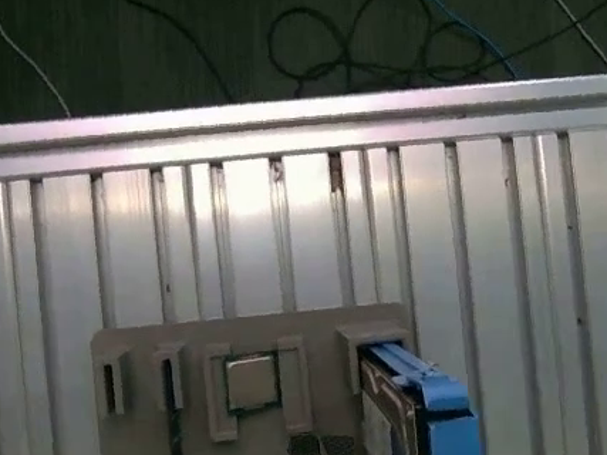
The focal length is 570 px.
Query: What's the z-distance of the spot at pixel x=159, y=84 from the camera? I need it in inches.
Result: 46.9 inches
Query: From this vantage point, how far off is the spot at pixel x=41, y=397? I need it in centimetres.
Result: 35.9 centimetres
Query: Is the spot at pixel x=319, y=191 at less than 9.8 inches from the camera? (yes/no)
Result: no
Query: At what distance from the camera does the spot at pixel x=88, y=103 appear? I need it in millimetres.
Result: 1179 millimetres
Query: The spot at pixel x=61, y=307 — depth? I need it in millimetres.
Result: 364 millimetres
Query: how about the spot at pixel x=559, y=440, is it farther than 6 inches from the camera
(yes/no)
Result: yes
